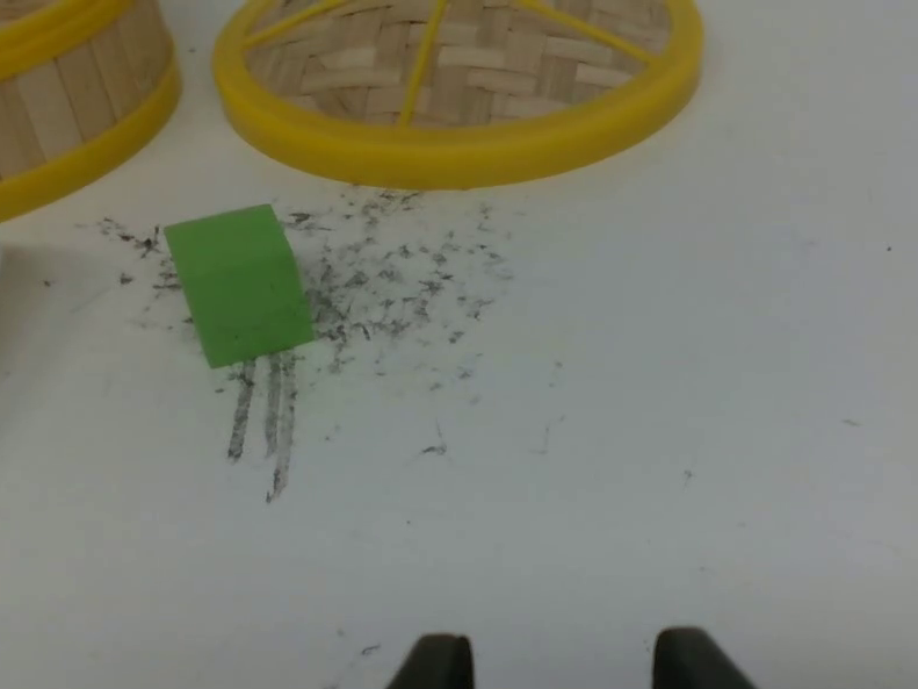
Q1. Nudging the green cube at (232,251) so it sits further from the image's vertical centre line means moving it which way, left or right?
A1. left

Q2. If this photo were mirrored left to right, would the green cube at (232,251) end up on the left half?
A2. no

